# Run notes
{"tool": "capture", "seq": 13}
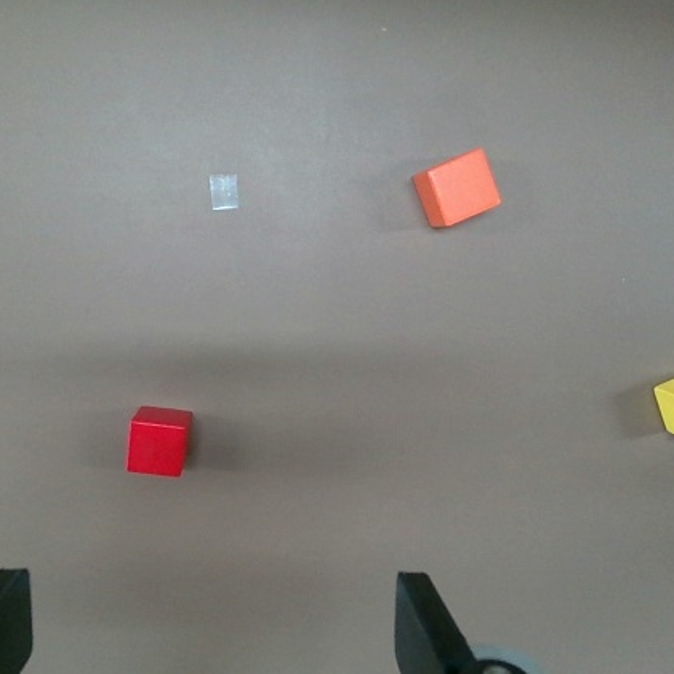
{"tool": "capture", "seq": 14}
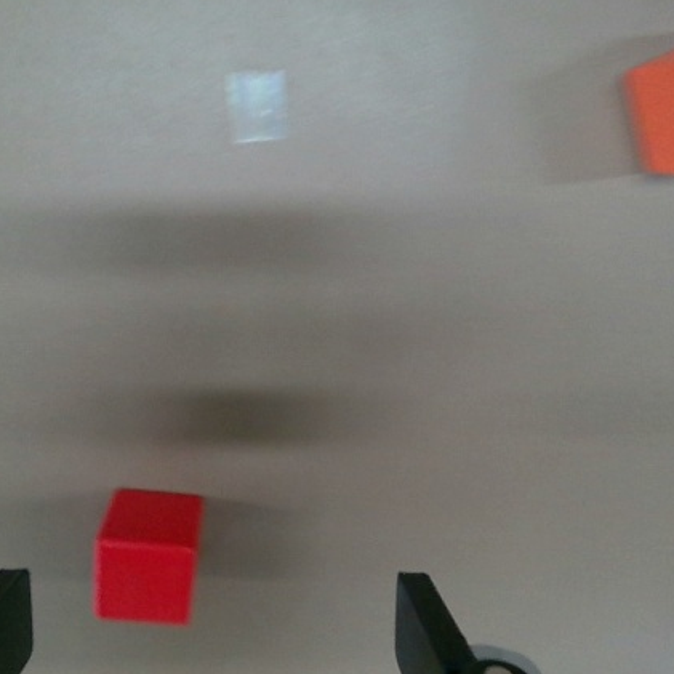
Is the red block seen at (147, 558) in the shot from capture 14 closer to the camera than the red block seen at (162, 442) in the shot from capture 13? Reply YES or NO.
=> YES
